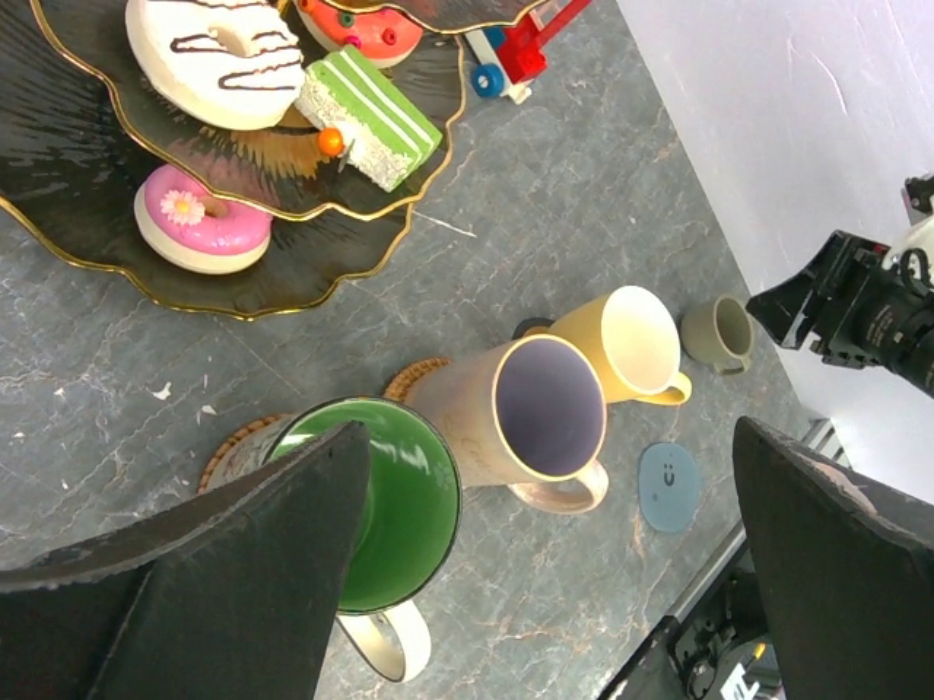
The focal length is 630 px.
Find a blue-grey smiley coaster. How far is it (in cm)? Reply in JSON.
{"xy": [667, 465], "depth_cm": 60.3}
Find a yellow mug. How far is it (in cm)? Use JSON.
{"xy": [620, 328], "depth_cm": 45.8}
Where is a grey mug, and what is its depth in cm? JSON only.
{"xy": [715, 328], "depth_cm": 64.2}
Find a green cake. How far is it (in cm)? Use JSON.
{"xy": [350, 101], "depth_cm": 30.1}
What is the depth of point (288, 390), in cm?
39.6
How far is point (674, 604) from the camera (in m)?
0.57
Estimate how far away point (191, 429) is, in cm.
35.7
